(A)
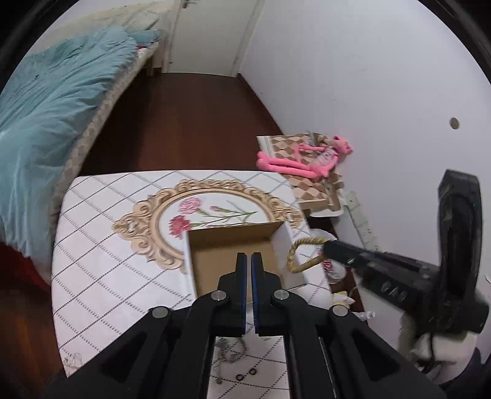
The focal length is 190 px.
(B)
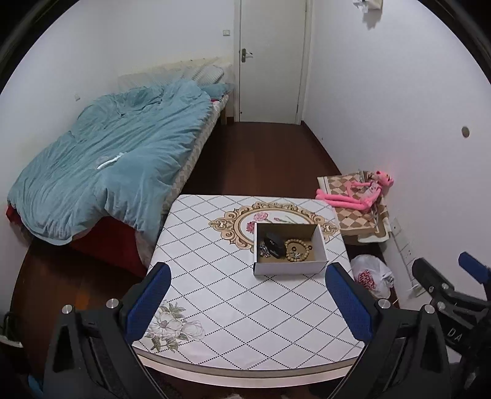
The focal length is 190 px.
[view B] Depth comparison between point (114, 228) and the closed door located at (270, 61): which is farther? the closed door located at (270, 61)
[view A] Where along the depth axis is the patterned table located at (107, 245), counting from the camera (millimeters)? 271 mm
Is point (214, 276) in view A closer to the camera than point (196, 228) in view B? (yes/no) yes
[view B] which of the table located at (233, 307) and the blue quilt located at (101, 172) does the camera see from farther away the blue quilt
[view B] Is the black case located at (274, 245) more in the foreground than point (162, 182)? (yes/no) yes
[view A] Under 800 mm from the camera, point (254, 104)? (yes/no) no
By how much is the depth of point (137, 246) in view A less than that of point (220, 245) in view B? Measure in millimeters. 234 mm
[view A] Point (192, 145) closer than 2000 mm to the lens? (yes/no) yes
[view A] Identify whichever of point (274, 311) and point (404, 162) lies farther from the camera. point (404, 162)
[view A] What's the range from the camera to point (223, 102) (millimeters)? 1515 mm
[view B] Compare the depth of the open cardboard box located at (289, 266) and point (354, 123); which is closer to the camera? the open cardboard box located at (289, 266)
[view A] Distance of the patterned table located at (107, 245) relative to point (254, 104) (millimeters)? 1793 mm
